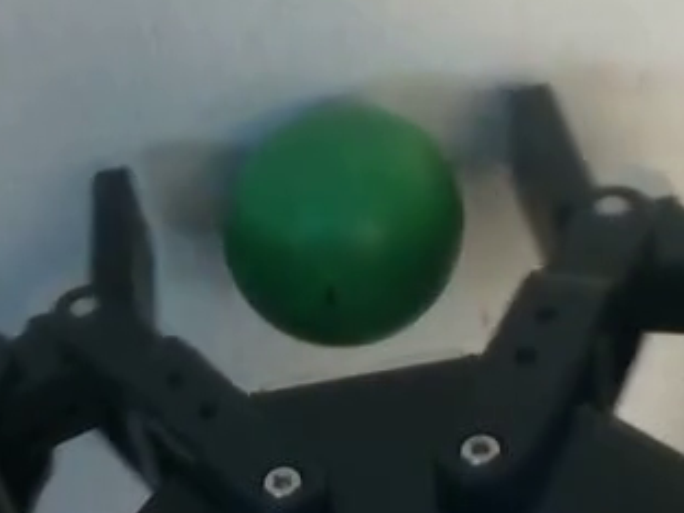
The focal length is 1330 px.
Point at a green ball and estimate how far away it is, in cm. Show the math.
Location: (345, 224)
Edge pixels: (307, 340), (383, 109)
Span in the image = √((383 − 307)² + (340 − 109)²) = 243 px
True span ≈ 4.3 cm
Depth = focal length × true span ÷ span in the image = 1330 × 4.3 ÷ 243 = 23.5 cm
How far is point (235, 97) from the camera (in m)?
0.250
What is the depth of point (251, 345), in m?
0.292
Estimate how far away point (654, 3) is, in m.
0.234
